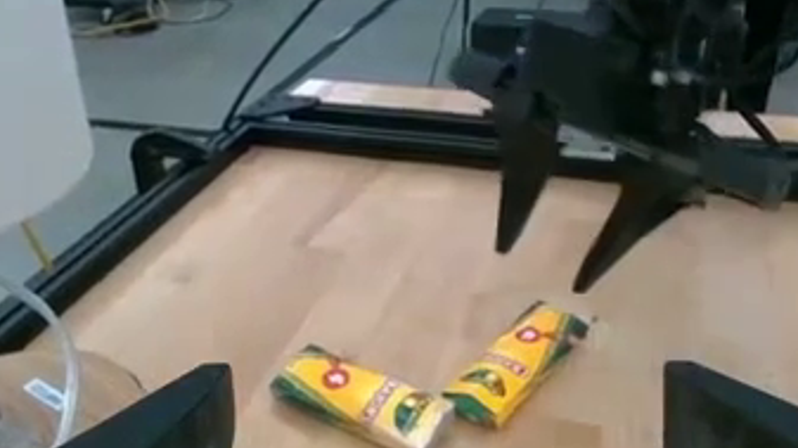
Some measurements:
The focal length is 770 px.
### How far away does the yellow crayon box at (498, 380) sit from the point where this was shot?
Estimated at 40.6 cm.

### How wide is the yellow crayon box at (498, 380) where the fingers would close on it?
That'd be about 3.4 cm.

